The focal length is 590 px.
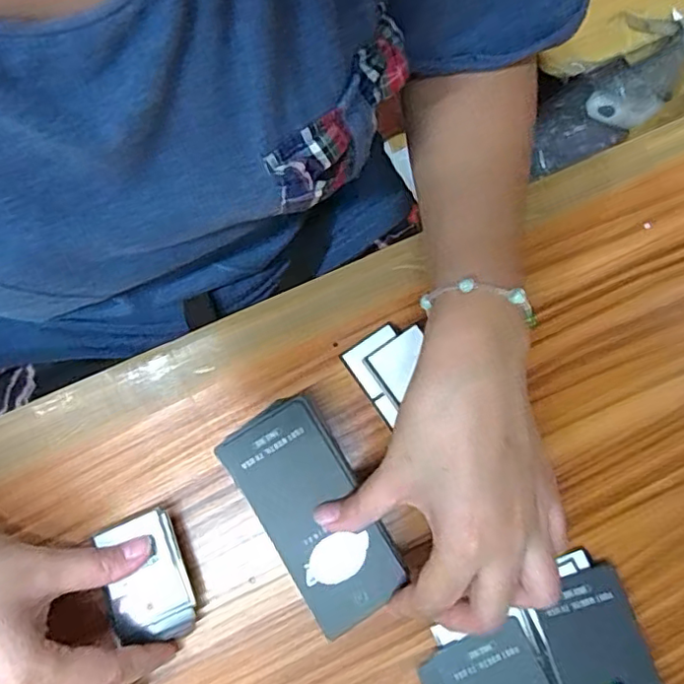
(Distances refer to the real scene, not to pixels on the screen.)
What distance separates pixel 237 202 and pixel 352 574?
7.46 inches

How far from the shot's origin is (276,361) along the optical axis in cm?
35.1

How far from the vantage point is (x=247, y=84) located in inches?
8.04

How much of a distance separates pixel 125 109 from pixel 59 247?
0.075m

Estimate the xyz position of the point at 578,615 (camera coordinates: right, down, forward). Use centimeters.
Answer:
(12.6, 14.5, 32.5)

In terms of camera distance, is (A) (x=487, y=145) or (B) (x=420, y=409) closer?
(B) (x=420, y=409)

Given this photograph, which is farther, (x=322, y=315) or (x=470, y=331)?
(x=322, y=315)

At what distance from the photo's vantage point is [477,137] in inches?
12.03

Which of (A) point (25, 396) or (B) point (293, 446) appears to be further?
(A) point (25, 396)

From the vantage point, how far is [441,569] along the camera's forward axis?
255mm

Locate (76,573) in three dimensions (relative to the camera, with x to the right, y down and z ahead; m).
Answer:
(-0.126, 0.109, 0.285)

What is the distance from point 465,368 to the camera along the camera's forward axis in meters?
0.255

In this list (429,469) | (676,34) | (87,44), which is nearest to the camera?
(87,44)

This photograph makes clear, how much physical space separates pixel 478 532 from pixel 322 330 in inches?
6.05

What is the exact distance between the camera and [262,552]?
1.092 feet

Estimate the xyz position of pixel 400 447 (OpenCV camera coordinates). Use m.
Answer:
(0.027, 0.048, 0.273)

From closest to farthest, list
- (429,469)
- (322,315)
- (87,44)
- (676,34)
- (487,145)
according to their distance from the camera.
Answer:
(87,44) → (429,469) → (487,145) → (322,315) → (676,34)

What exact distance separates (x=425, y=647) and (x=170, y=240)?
0.822 ft

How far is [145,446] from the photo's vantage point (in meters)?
0.341

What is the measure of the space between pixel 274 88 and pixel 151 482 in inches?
9.09

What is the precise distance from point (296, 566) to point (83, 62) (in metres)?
0.242

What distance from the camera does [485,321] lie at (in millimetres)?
261

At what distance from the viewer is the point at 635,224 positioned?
0.387 m
